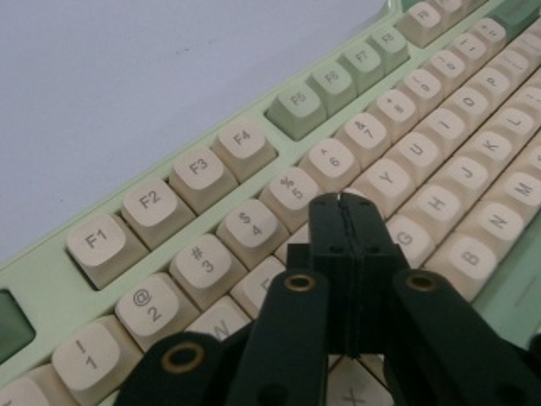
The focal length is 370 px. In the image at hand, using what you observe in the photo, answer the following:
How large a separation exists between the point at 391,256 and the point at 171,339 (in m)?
0.045

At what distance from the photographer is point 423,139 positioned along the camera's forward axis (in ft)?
0.452

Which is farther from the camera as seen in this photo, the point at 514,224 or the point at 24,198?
the point at 24,198

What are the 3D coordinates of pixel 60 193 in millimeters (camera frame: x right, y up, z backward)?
(-94, 4, -172)

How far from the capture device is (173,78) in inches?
8.30

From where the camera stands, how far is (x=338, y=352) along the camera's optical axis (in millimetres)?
77

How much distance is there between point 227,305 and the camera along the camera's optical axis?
0.108 meters

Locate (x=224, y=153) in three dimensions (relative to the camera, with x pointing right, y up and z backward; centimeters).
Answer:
(-1.6, 1.8, -13.1)

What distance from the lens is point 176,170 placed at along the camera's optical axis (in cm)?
12.5

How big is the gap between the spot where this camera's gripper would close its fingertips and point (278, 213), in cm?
1.9

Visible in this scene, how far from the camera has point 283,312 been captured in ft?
0.208

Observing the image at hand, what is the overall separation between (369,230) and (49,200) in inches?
5.89

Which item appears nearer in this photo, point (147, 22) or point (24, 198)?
point (24, 198)

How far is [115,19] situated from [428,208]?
23.1 cm

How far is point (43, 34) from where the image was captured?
0.782ft

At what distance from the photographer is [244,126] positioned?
136 millimetres

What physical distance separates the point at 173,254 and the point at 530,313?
0.112 m

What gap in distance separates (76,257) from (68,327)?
0.020 meters

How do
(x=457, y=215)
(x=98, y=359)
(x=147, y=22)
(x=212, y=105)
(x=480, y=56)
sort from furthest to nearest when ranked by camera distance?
1. (x=147, y=22)
2. (x=212, y=105)
3. (x=480, y=56)
4. (x=457, y=215)
5. (x=98, y=359)

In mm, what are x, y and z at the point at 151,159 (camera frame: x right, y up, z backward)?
(-56, 21, -180)

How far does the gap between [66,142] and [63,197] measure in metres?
0.033

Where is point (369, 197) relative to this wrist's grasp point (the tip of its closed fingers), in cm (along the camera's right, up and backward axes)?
(1.6, 1.0, -1.4)

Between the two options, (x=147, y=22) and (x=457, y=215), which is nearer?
(x=457, y=215)

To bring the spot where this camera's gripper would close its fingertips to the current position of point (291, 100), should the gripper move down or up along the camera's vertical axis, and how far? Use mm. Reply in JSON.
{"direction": "up", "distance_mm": 47}

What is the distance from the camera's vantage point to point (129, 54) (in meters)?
0.224

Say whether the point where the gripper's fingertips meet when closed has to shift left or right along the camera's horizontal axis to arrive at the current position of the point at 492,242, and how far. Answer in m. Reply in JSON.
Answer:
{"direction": "right", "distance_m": 0.055}

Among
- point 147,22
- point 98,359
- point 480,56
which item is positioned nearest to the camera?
point 98,359
